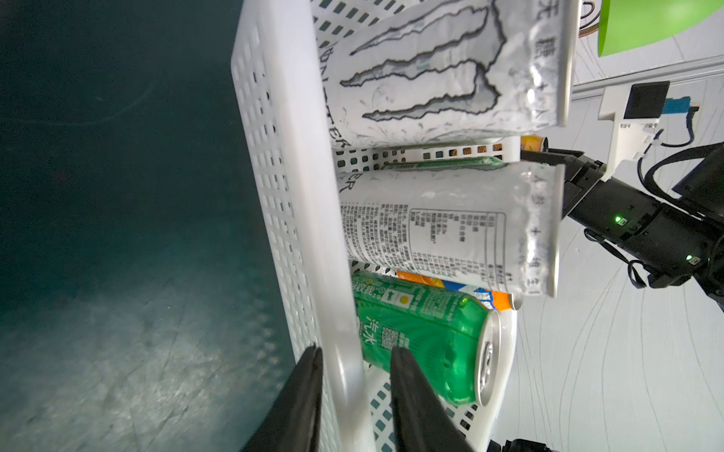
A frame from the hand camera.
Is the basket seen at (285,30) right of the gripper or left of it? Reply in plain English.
To reach the basket seen at (285,30), the hand has to go left.

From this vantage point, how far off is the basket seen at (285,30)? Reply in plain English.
Measured from the camera, the basket seen at (285,30) is 58 mm away.

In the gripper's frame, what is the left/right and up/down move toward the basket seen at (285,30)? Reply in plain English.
To center the basket seen at (285,30) on the tool axis, the gripper moves 17 mm to the left and 98 mm up.

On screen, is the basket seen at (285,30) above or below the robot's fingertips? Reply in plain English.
The basket seen at (285,30) appears above the robot's fingertips in the picture.

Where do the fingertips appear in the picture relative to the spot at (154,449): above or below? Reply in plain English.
The fingertips appear above the spot at (154,449) in the picture.

